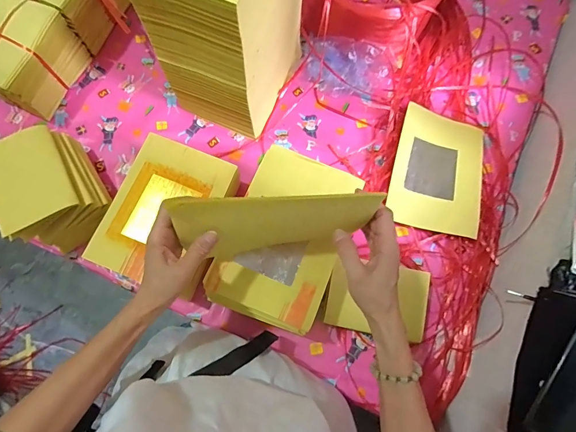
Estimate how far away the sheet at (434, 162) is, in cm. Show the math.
Opposite edges: (450, 119), (427, 230)
True span ≈ 21.0 cm
Apparent span = sqrt((450 - 427)^2 + (230 - 119)^2) = 113 px
Focal length ≈ 350 px
Distance from the camera = focal length * true span / apparent span = 350 * 21.0 / 113 = 65.0 cm
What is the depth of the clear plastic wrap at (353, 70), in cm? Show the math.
Opposite edges: (304, 59), (392, 74)
True span ≈ 17.7 cm
Apparent span = sqrt((392 - 304)^2 + (74 - 59)^2) = 89 px
Distance from the camera = focal length * true span / apparent span = 350 * 17.7 / 89 = 69.6 cm
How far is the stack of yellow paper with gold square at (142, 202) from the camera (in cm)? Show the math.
Opposite edges: (203, 152), (131, 282)
True span ≈ 25.5 cm
Apparent span = sqrt((203 - 131)^2 + (282 - 152)^2) = 149 px
Distance from the camera = focal length * true span / apparent span = 350 * 25.5 / 149 = 59.9 cm
